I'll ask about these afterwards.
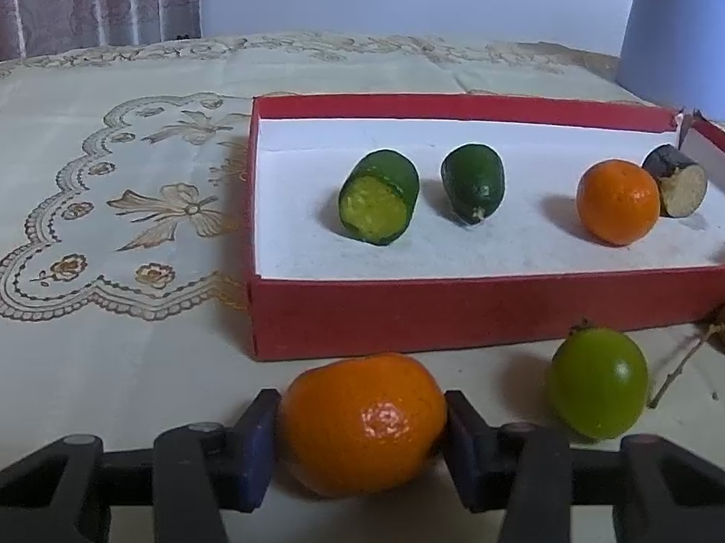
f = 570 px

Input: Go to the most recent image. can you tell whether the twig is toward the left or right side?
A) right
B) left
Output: A
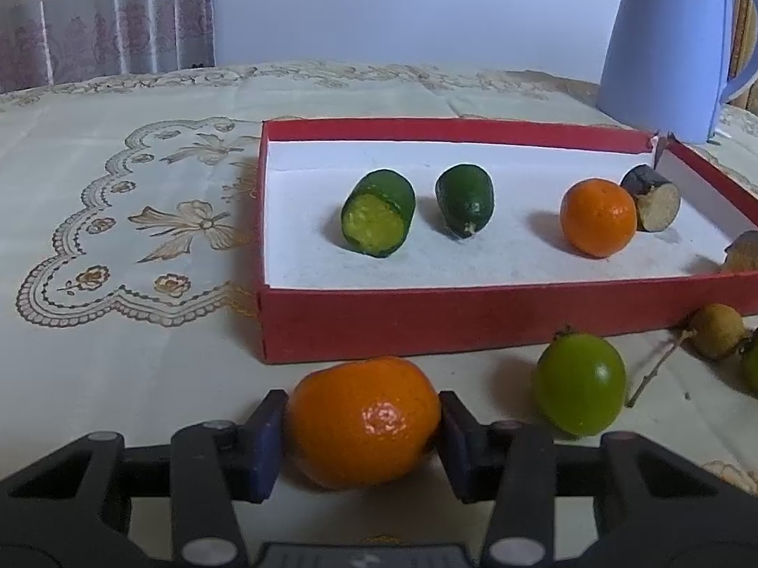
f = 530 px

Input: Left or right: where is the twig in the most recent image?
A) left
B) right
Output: B
